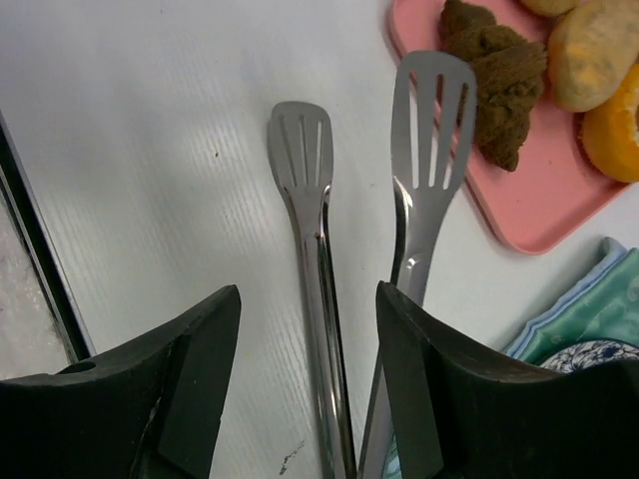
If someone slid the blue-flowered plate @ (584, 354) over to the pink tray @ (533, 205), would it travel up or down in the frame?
up

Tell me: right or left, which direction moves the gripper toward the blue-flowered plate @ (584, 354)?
right

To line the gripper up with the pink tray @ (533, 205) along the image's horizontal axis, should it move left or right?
right

